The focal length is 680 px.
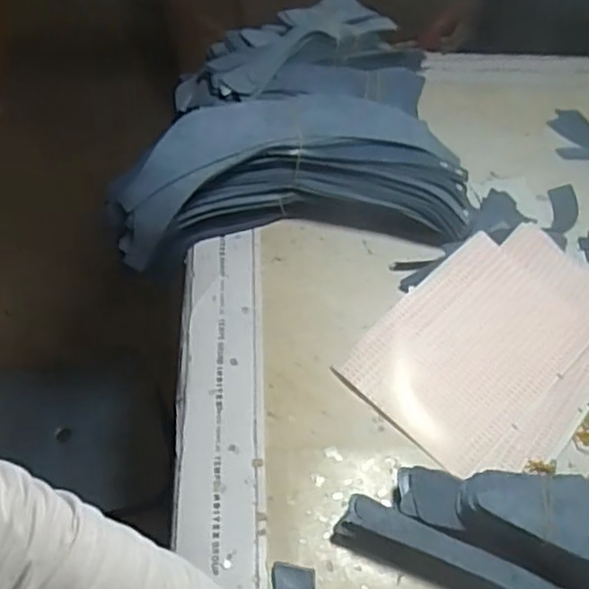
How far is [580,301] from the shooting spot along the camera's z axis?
62.6 cm

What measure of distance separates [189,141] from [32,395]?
1.640ft

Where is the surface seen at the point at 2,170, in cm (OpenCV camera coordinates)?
(-75.7, -32.1, 184.9)

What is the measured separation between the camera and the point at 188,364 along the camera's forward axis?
1.973 feet

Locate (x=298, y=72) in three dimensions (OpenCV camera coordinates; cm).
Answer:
(0.6, -22.5, 69.9)

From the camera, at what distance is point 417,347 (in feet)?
1.947

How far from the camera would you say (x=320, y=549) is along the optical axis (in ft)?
1.652

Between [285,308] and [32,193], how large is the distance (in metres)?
1.439

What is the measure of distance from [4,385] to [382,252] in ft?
1.922

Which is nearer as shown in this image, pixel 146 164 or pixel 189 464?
pixel 189 464

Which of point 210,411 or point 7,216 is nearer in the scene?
point 210,411

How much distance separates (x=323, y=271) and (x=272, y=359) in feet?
0.377

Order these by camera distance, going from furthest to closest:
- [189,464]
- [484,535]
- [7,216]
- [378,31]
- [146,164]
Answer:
[7,216] → [378,31] → [146,164] → [189,464] → [484,535]

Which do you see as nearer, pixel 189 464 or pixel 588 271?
pixel 189 464

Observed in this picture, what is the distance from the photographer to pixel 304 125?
0.636 metres

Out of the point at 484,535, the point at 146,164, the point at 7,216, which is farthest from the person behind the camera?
the point at 7,216

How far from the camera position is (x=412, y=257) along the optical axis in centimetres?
66.9

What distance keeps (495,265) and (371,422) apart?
0.646ft

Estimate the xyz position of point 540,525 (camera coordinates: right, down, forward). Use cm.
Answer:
(17.3, 16.3, 45.7)

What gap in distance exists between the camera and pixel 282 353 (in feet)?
1.994

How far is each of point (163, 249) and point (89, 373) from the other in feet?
1.216

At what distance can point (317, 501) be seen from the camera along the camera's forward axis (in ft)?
1.725

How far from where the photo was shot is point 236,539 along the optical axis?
0.504 m
